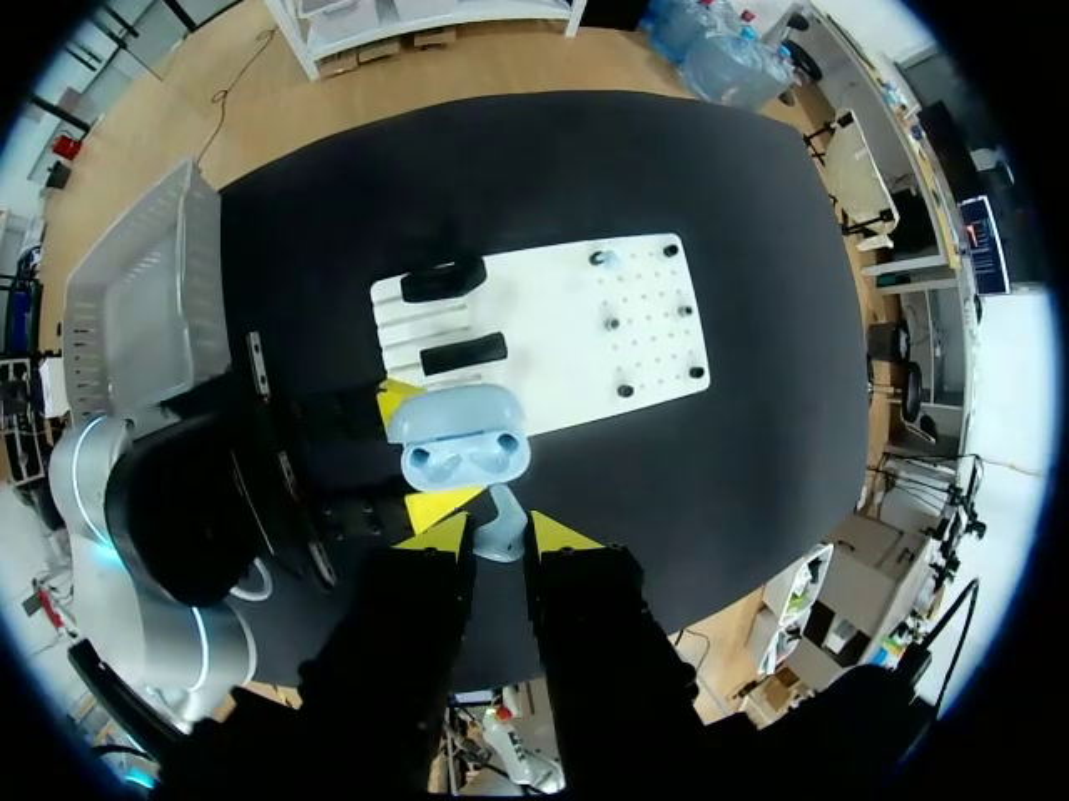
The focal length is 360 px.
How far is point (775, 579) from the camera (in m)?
1.130
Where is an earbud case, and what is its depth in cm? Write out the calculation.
Pixel: (460, 438)
Edge pixels: (401, 447), (525, 428)
Size in pixels = √((525 - 401)² + (447 - 428)²) = 125 px
True size ≈ 4.4 cm
Distance = focal length · true size / size in pixels = 360 · 4.4 / 125 = 12.7 cm
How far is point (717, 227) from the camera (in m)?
0.311
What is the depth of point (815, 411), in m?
0.345
